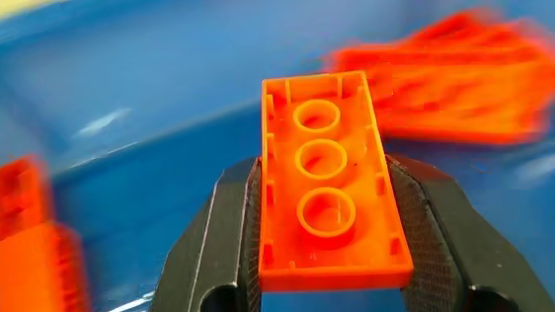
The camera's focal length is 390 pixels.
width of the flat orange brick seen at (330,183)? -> 2.8 cm
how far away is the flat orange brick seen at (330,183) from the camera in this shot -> 8.9 cm
